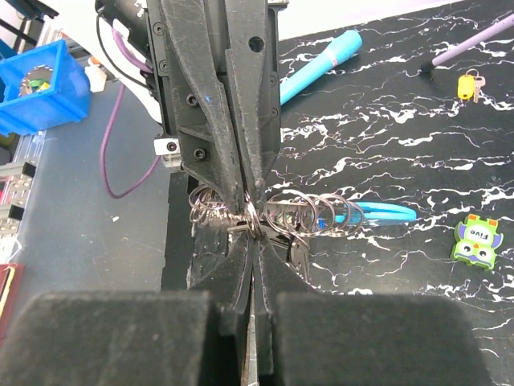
* **the lumpy green toy z-depth:** 43.3 centimetres
* **end effector lateral offset to the lumpy green toy:** 30.7 centimetres to the right
